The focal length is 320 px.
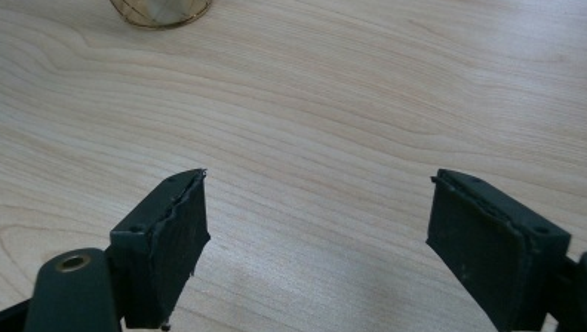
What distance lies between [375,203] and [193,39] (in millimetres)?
159

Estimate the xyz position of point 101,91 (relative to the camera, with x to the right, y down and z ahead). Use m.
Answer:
(-0.113, -0.044, 0.187)

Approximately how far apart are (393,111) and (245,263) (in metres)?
0.112

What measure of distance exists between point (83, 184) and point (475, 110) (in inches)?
8.13

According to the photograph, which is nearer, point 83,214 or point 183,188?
point 183,188

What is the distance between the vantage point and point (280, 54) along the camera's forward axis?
0.671 ft

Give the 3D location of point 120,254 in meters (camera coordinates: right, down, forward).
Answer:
(-0.035, 0.018, 0.064)

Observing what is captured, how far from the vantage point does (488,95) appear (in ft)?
0.605

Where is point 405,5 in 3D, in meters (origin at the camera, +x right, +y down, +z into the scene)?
(0.081, -0.117, 0.234)

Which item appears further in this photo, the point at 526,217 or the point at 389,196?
the point at 389,196

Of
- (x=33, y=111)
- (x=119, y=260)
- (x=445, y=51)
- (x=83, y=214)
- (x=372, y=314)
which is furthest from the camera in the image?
(x=445, y=51)

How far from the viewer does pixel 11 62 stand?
7.91 inches

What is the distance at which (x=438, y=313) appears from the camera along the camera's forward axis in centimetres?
12.2

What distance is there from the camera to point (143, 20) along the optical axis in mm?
212

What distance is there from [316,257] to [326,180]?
3.8 centimetres

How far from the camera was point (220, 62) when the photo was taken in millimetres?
200

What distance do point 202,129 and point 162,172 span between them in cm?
3.1

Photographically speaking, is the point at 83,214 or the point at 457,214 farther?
the point at 83,214

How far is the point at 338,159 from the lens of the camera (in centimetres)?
16.1

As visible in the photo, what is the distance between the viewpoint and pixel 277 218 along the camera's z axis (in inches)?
5.65

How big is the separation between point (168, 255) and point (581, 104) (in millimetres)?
225

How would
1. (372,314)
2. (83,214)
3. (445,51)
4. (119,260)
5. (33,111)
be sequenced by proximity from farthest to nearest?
(445,51) → (33,111) → (83,214) → (372,314) → (119,260)

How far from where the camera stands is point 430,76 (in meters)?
0.193
